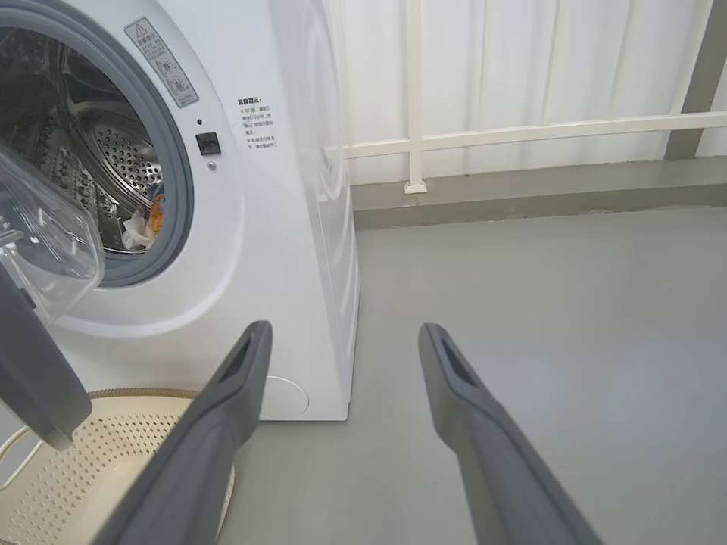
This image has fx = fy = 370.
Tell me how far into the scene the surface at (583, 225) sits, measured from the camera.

Around 108.6 cm.

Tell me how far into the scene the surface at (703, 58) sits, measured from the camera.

Around 100.7 cm.

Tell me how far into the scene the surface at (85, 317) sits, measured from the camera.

Around 50.1 cm.

